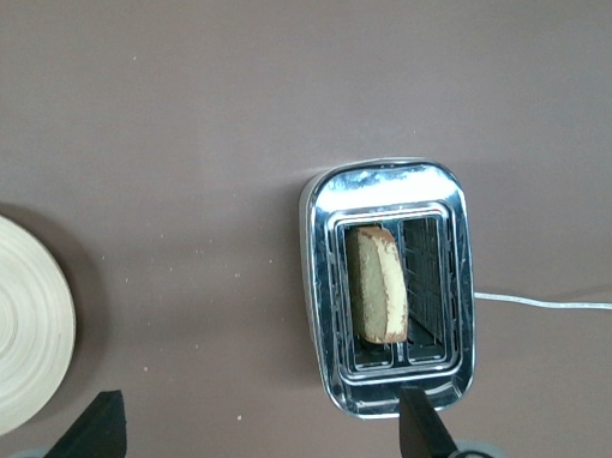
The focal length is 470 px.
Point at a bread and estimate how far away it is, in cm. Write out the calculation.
Location: (377, 281)
Edge pixels: (371, 225), (383, 343)
Span in pixels = sqrt((383 - 371)**2 + (343 - 225)**2) = 119 px
Real span ~ 10.7 cm
Distance = focal length * real span / span in pixels = 470 * 10.7 / 119 = 42.3 cm
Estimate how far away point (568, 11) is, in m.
0.601
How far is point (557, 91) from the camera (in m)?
0.608
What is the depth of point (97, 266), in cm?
60.6
